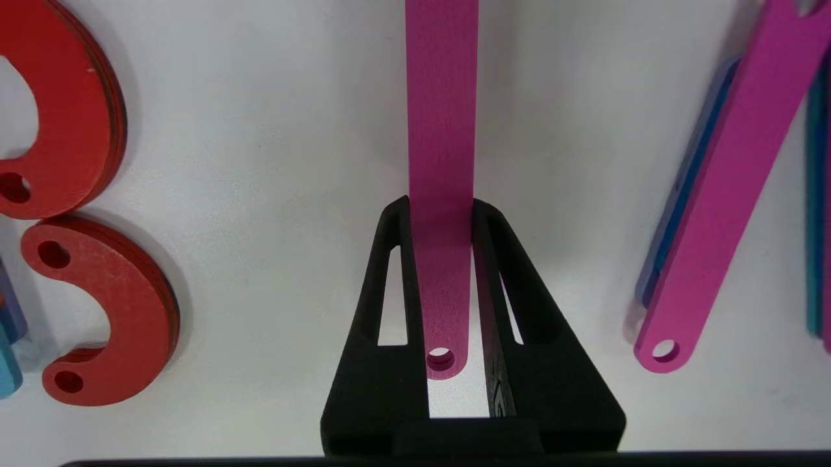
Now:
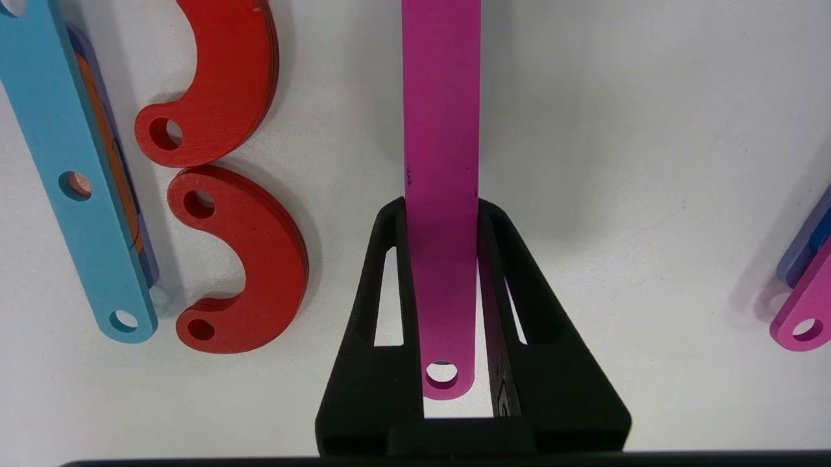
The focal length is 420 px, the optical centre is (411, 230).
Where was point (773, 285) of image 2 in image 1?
[635, 308]
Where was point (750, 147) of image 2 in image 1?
[584, 178]
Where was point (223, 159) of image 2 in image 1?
[80, 210]
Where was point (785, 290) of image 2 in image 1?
[644, 313]
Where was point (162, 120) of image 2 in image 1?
[12, 175]
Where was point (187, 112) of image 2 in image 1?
[35, 165]
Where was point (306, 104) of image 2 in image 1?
[158, 155]
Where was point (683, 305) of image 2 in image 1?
hidden
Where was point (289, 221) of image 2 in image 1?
[152, 267]
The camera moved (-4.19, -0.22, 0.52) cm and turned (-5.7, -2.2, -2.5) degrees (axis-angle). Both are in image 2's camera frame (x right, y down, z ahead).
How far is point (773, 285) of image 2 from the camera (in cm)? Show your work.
Match in image 1: (635, 308)
Lens distortion: small
Corrected for the turn = (635, 308) rotated by (5.7, 2.2, 2.5) degrees = (650, 277)
Disparity in x = 650 - 773 = -123 px
Pixels from centre = 650 - 411 = 239 px
Depth = (focal length * move right - pixels from centre * move ahead) / disparity = (420 * (-4.19) - 239 * 0.52) / (-123) = (-1759.8 - 124.28) / (-123) = -1884.08 / (-123) = 15.3 cm
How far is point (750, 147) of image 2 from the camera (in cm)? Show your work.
Match in image 1: (584, 178)
Lens distortion: small
Corrected for the turn = (584, 178) rotated by (5.7, 2.2, 2.5) degrees = (609, 142)
Disparity in x = 609 - 750 = -141 px
Pixels from centre = 609 - 411 = 198 px
Depth = (focal length * move right - pixels from centre * move ahead) / disparity = (420 * (-4.19) - 198 * 0.52) / (-141) = (-1759.8 - 102.96) / (-141) = -1862.76 / (-141) = 13.2 cm
